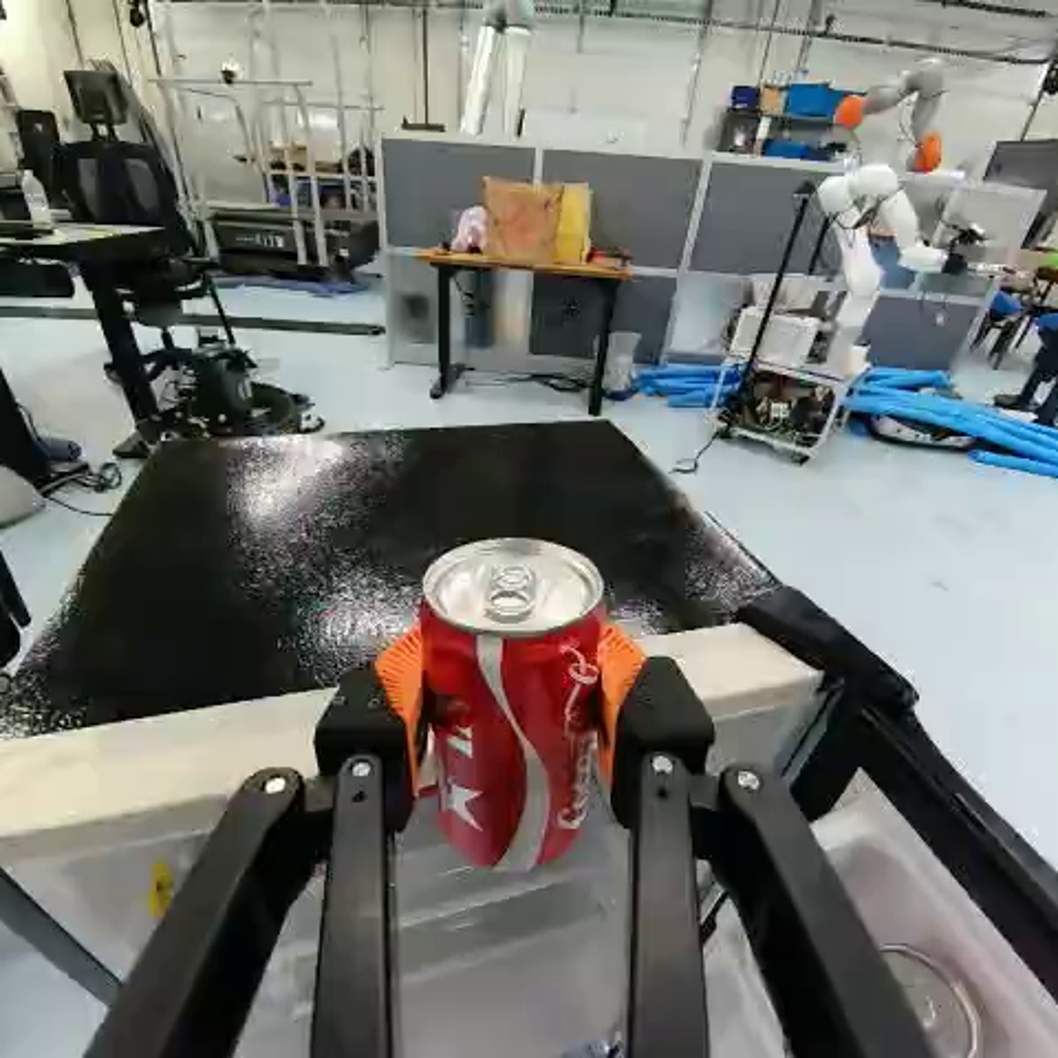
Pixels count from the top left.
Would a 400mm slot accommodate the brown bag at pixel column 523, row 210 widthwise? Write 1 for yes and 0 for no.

1

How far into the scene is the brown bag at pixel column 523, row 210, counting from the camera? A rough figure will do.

2185mm

